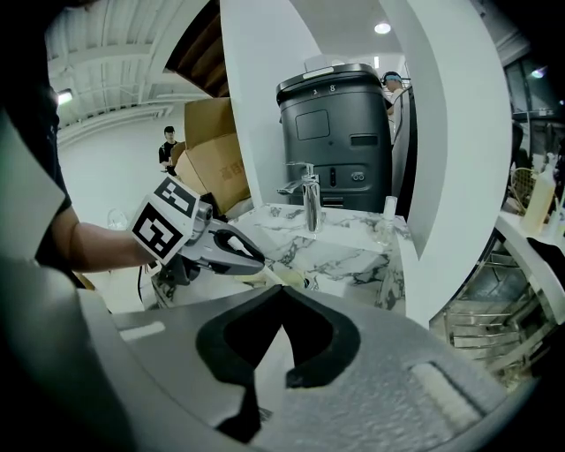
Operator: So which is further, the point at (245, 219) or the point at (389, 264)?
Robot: The point at (245, 219).
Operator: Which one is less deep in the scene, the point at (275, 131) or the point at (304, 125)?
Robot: The point at (304, 125).
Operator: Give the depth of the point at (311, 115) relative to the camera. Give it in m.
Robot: Approximately 0.489 meters.
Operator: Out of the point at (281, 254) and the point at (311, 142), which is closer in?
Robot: The point at (281, 254).
